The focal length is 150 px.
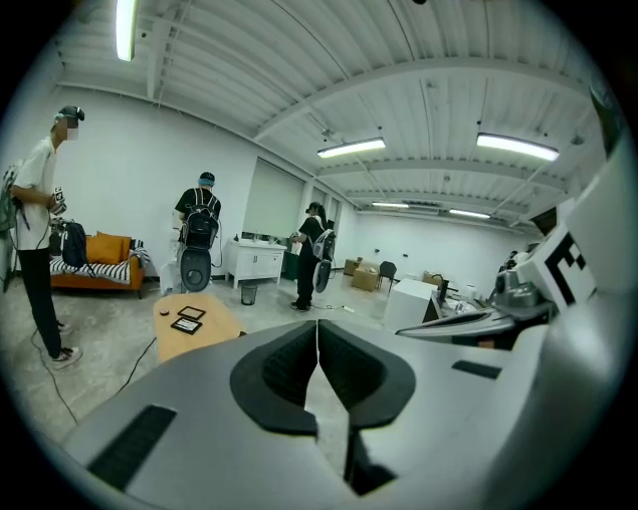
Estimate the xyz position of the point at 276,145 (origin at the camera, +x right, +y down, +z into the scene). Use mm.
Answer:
(-838, -2198, 2559)

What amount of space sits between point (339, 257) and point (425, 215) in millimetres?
3264

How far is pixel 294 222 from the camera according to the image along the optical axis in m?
3.796

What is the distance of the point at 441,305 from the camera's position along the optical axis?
0.914m

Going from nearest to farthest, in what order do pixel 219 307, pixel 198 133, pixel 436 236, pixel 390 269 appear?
pixel 219 307
pixel 198 133
pixel 390 269
pixel 436 236

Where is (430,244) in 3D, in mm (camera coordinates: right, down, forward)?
(3776, -339, 4473)

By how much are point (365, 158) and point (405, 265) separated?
3838 mm

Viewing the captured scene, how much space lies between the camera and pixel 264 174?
2.829 metres

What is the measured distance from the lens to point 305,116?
176.8 centimetres

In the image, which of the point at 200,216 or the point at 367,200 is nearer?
the point at 200,216

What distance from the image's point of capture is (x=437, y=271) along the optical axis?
14.271ft

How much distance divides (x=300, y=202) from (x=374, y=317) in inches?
124.75

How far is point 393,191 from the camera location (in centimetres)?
403.3

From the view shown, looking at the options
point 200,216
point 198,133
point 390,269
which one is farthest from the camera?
point 390,269

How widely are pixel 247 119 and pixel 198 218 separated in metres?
1.971

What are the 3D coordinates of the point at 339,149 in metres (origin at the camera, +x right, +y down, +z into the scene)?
(0.309, -1.603, 1.998)

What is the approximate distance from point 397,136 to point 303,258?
2.341 meters

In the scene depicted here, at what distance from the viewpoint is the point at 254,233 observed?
2797 mm

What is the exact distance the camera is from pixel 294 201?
3652 millimetres

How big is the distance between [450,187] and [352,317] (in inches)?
147.52

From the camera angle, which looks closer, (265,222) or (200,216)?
(200,216)

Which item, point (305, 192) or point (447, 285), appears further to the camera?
point (305, 192)

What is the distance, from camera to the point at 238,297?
6.564ft
